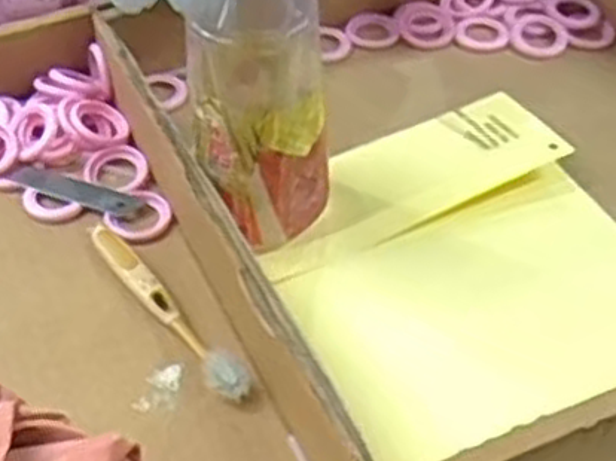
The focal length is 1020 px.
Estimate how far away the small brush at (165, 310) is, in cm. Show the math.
Opposite edges: (90, 233), (248, 394)
True span parallel to the image plane ≈ 11.6 cm
Span in the image = √((248 − 90)² + (394 − 233)²) = 226 px
Depth = focal length × true span / span in the image = 1020 × 11.6 / 226 = 52.4 cm
